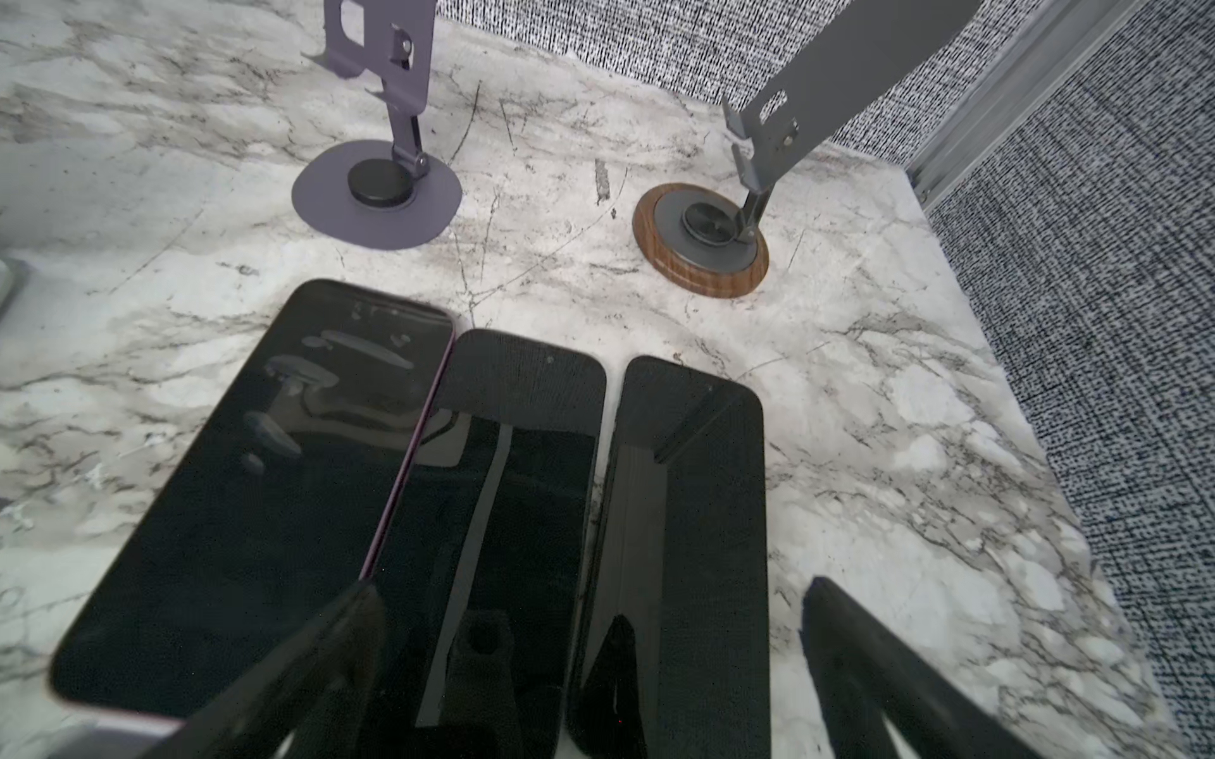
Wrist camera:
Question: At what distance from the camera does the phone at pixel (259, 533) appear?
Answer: Approximately 13.9 cm.

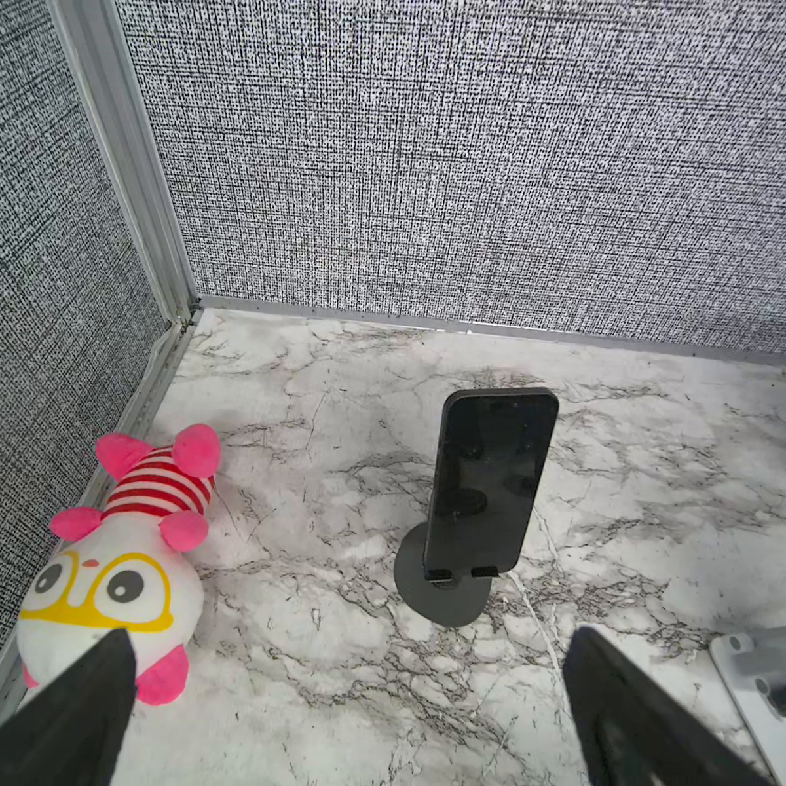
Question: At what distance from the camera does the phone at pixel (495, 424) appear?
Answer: Approximately 27.1 cm.

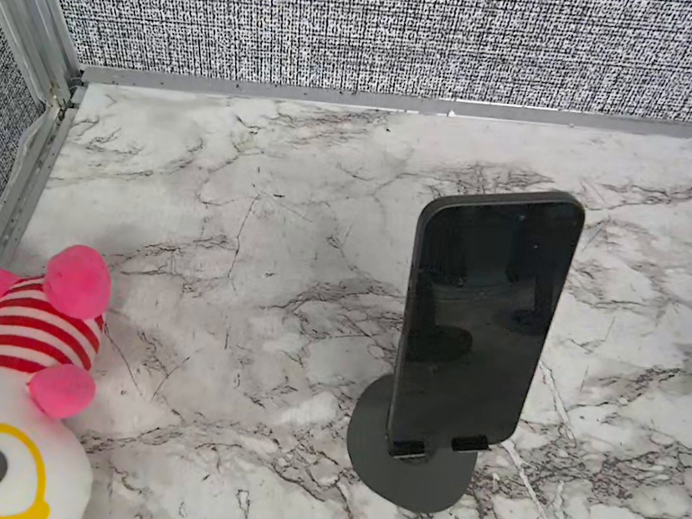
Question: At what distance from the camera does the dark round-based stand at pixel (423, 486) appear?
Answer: Approximately 35.5 cm.

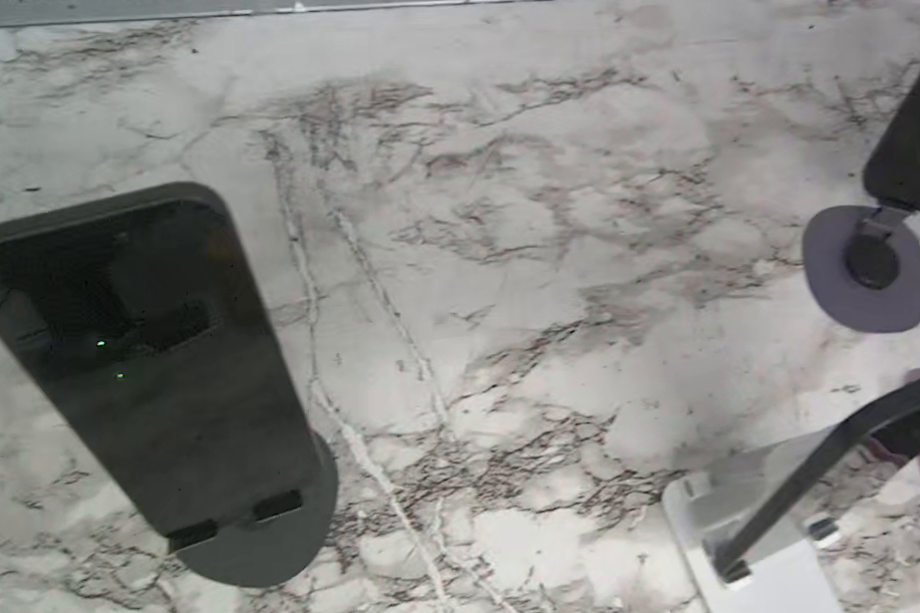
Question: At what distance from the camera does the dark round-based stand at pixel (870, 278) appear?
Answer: Approximately 40.9 cm.

